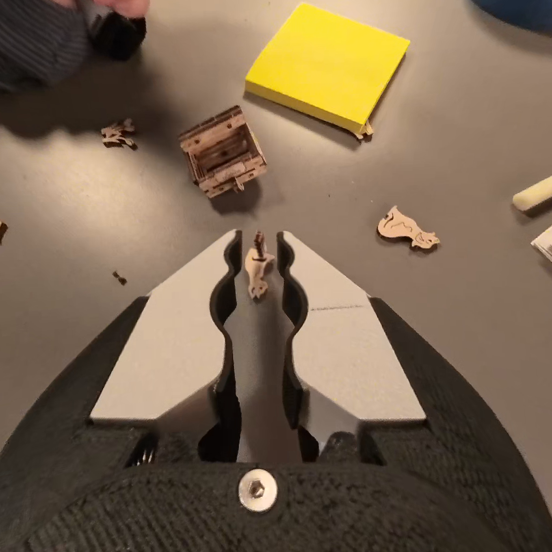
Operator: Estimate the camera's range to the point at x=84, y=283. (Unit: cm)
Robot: about 16.3 cm
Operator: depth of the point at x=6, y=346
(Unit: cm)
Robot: about 15.3 cm
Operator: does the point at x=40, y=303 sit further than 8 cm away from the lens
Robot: yes
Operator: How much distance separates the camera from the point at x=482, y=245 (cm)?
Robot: about 17.4 cm
